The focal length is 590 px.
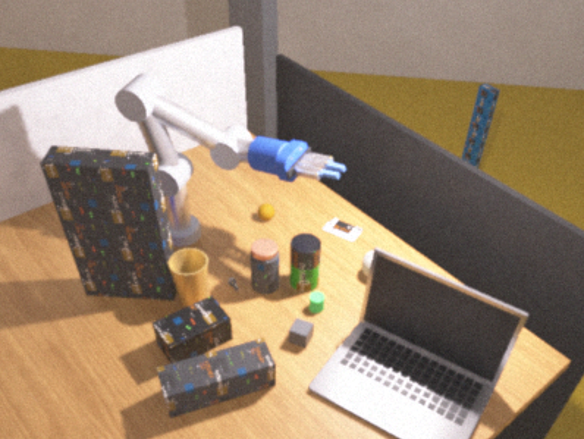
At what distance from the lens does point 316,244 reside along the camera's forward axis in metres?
1.245

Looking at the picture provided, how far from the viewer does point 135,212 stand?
113.5 centimetres

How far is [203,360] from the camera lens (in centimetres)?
107.2

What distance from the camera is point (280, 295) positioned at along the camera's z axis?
1295 mm

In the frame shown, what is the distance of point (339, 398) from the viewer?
1071mm

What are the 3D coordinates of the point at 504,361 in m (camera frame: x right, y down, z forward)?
(0.397, 0.267, 1.055)

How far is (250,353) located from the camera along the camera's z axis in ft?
3.560

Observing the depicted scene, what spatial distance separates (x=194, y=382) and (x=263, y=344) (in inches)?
5.79

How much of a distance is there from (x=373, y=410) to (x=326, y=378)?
0.369 feet

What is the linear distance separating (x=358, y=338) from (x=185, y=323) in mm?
346

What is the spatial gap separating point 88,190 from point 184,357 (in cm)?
35.2

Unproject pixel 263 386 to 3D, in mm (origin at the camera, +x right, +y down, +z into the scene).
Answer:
(-55, 319, 1095)

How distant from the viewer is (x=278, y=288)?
130.3 cm

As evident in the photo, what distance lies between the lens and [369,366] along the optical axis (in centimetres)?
112.9

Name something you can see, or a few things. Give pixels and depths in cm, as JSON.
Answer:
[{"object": "can", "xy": [305, 262], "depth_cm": 124.3}, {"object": "box", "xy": [113, 219], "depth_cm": 115.0}, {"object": "cube", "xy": [301, 332], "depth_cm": 116.3}]
